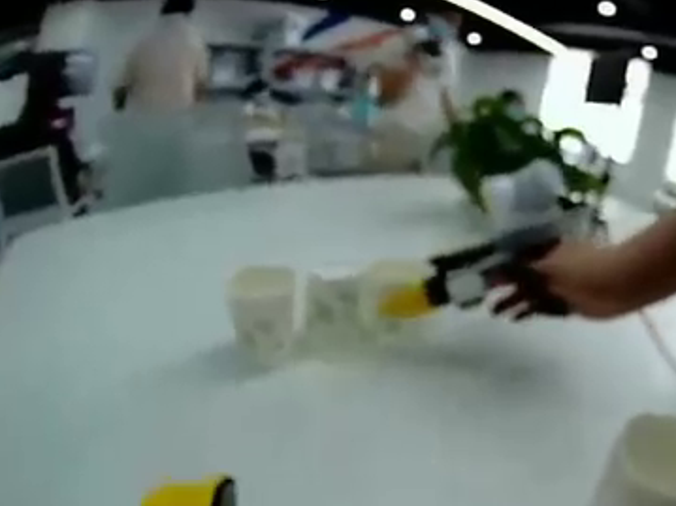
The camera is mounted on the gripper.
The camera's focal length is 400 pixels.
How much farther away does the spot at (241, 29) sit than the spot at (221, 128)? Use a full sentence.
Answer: The distance from the camera to the spot at (241, 29) exceeds that to the spot at (221, 128) by 3.30 m.
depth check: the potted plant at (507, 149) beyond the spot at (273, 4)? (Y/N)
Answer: N
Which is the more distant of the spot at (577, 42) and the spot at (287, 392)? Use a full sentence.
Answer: Out of the spot at (577, 42) and the spot at (287, 392), the one further from the camera is the spot at (577, 42).
